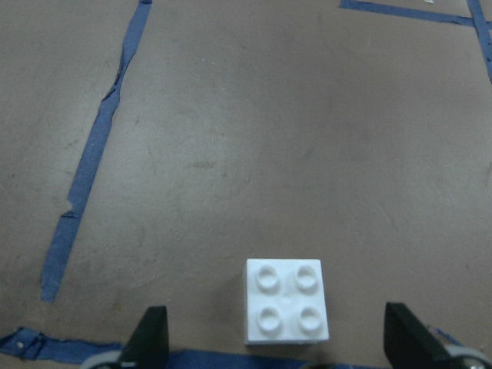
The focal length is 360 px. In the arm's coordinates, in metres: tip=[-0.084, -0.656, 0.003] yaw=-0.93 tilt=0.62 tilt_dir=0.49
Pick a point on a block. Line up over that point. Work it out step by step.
Block: at (286, 307)
Spot straight below the gripper: (273, 313)
Offset right in the image ≈ 0.002 m
Offset up in the image ≈ -0.001 m
Image right, in the arm's axes = (cos(yaw), sin(yaw)) = (cos(-0.93), sin(-0.93)) = (0.598, -0.802)
Image up, in the arm's axes = (-sin(yaw), cos(yaw)) = (0.802, 0.598)
Move = offset right · image right + offset up · image up = 0.002 · (0.598, -0.802) + (-0.001) · (0.802, 0.598) = (0.000, -0.002) m
New position = tip + move = (-0.084, -0.656) + (0.000, -0.002) = (-0.084, -0.658) m
Length of the move = √(0.000² + (-0.002)²) = 0.002 m
Lined up to begin with (within 0.02 m)? 0.002 < 0.02, so yes
